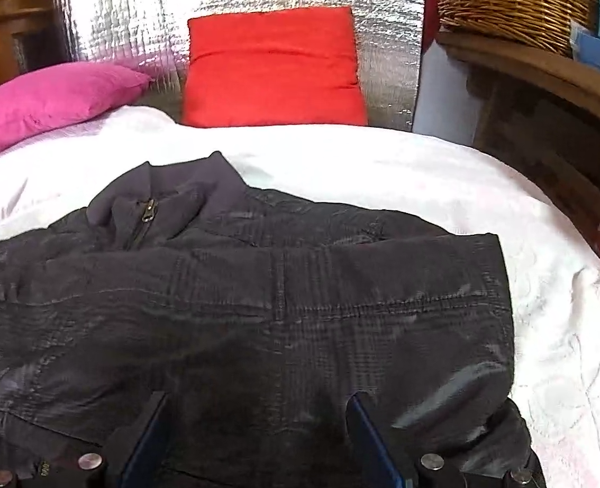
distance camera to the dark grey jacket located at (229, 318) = 16.4 cm
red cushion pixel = (272, 69)
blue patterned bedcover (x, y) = Not in frame
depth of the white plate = Not visible
